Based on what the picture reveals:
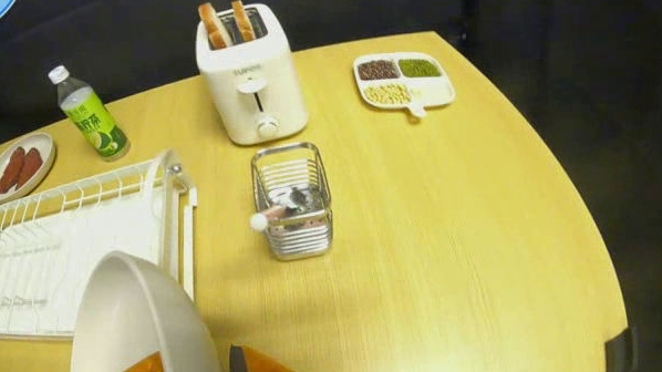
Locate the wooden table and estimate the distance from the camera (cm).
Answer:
[443, 291], 35.4 cm

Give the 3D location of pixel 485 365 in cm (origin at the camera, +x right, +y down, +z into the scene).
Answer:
(16.8, 18.6, 28.9)

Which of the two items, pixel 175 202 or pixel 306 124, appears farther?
pixel 306 124

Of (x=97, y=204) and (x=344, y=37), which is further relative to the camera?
(x=344, y=37)

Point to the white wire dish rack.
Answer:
[45, 257]

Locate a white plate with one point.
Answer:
[144, 345]

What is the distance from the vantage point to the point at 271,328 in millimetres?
339

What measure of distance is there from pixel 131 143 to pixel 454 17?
2.910ft

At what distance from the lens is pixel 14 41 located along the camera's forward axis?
19.52 inches

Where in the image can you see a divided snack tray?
(404, 80)

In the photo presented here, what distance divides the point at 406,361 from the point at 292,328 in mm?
123

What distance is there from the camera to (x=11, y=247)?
0.411 metres

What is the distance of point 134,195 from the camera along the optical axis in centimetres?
46.9

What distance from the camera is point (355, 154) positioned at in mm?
507

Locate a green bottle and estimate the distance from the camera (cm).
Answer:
(90, 116), 45.9 cm

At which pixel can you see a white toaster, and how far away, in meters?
(250, 75), 0.425 meters

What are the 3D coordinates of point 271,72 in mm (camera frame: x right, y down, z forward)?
(-66, -163, 430)

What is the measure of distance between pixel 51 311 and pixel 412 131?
0.588 meters

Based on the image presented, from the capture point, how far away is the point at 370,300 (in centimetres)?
35.6

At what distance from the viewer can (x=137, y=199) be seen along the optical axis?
1.516 feet

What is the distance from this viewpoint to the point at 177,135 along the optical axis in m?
0.571

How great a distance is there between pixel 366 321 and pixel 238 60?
0.367m
